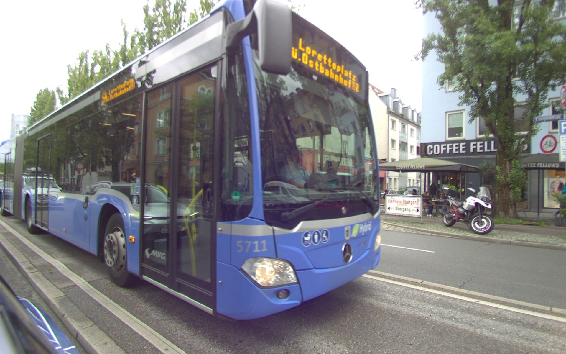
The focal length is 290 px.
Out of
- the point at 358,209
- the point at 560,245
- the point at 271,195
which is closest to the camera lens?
the point at 271,195

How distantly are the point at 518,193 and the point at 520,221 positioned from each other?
3.70ft

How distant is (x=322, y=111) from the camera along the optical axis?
385cm

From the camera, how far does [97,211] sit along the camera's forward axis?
14.7 ft

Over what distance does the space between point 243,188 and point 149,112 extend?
52.8 inches

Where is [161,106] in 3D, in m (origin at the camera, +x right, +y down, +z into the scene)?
(-1.19, -0.69, 2.99)

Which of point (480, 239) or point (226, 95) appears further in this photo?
point (480, 239)

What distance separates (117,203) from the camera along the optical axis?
3555 millimetres

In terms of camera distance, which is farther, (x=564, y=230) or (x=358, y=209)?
(x=564, y=230)

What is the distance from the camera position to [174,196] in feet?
10.5

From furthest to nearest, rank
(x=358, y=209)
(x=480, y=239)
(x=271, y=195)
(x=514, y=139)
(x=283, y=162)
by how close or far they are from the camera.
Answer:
(x=514, y=139) → (x=480, y=239) → (x=283, y=162) → (x=358, y=209) → (x=271, y=195)

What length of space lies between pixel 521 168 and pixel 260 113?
13.2 m

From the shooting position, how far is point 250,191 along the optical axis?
2462mm

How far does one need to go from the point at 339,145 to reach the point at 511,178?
38.3 feet

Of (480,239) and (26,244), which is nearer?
(26,244)

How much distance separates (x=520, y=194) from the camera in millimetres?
11974

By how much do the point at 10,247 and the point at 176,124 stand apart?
14.1ft

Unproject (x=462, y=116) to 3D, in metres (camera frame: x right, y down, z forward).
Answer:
(11.80, -3.72, 18.83)

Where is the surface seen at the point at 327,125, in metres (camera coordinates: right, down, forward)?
(0.67, -0.67, 4.01)

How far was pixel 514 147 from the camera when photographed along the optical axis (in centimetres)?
1213

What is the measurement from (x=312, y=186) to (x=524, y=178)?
42.6 ft

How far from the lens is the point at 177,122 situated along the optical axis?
6302 millimetres

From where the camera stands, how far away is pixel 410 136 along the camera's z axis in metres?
48.1
